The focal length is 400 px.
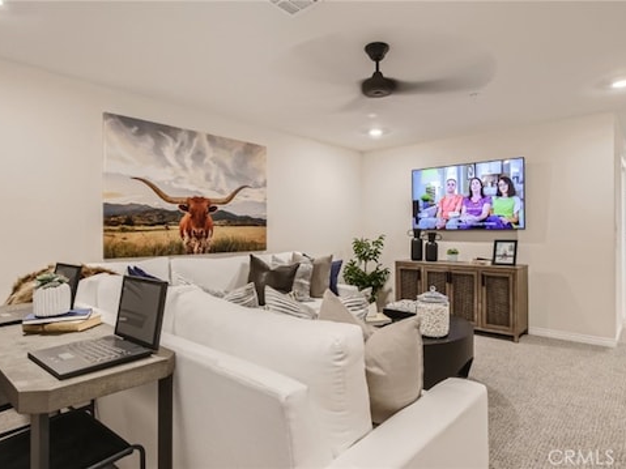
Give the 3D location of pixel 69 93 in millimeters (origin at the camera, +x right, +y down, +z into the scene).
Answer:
(-1884, -1101, 3253)

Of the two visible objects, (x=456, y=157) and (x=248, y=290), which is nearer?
(x=248, y=290)

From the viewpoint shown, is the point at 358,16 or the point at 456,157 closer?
the point at 358,16

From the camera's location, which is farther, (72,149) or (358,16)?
(72,149)

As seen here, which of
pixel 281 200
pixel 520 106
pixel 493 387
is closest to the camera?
pixel 493 387

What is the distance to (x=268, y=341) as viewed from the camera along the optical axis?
1283mm

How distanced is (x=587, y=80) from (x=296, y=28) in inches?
92.7

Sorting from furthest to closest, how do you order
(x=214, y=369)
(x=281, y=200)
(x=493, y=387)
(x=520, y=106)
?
(x=281, y=200) > (x=520, y=106) > (x=493, y=387) > (x=214, y=369)

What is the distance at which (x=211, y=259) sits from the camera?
3.89 meters

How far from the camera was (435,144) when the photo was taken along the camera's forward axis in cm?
510

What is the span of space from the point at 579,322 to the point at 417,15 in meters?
3.57

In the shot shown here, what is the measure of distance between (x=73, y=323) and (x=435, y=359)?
1863mm

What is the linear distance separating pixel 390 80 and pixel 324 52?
50 centimetres

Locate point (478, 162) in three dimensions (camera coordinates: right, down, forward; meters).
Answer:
(2.00, -0.86, 4.65)

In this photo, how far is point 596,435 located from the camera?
218 centimetres

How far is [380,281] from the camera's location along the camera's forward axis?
5.24 meters

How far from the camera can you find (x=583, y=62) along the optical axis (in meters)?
2.68

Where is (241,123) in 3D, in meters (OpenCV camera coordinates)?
(-0.77, -1.20, 4.38)

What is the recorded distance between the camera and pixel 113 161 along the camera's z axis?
3460mm

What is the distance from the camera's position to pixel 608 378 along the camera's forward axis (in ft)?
9.84

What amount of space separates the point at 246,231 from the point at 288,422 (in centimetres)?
346

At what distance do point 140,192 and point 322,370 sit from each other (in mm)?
3013

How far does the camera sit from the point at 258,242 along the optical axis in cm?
448
